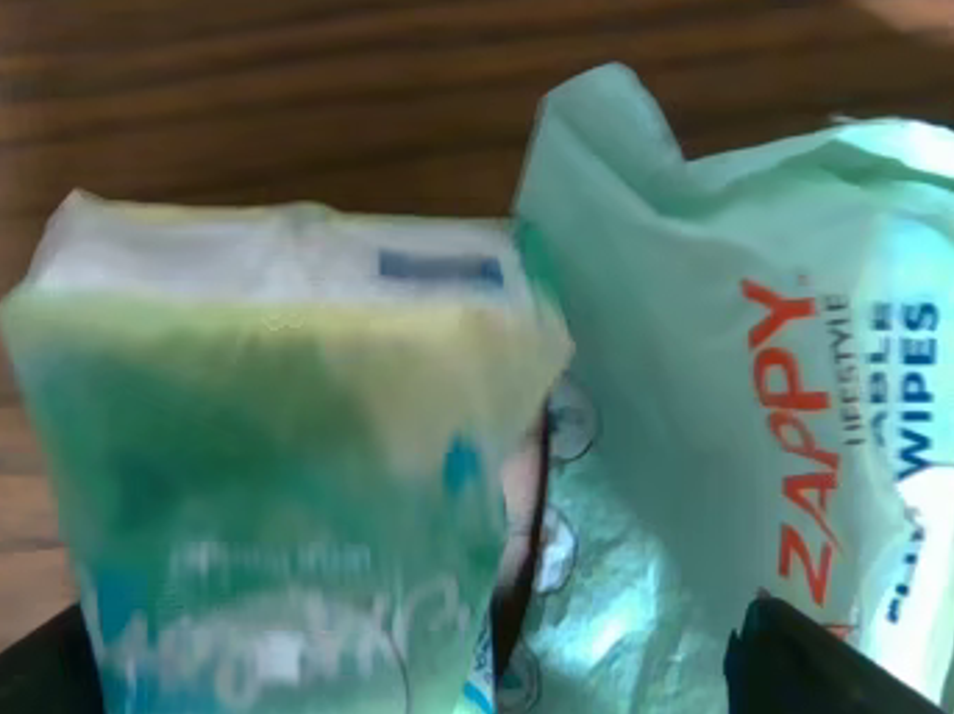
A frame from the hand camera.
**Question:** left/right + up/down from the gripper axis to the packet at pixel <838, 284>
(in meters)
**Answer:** 0.043 m to the right, 0.037 m up

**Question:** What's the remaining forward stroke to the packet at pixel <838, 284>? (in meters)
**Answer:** Around 0.012 m

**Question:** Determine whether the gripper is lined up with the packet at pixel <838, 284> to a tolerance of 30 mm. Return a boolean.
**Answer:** False

